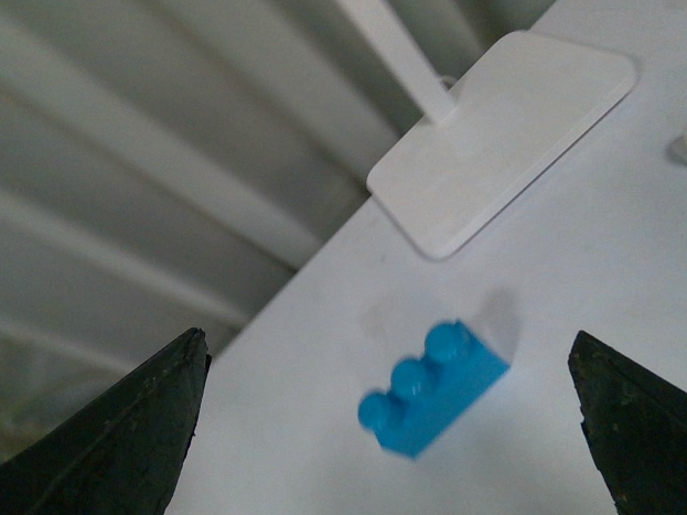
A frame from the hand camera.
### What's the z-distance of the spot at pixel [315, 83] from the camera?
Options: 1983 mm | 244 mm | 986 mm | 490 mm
490 mm

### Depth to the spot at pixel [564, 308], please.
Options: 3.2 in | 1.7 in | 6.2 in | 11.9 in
11.9 in

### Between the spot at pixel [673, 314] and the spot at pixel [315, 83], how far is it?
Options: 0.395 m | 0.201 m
0.395 m

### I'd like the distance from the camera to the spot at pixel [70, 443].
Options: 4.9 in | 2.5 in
2.5 in

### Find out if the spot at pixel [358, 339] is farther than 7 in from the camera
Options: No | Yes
Yes

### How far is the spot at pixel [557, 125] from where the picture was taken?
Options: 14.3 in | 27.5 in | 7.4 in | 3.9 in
14.3 in

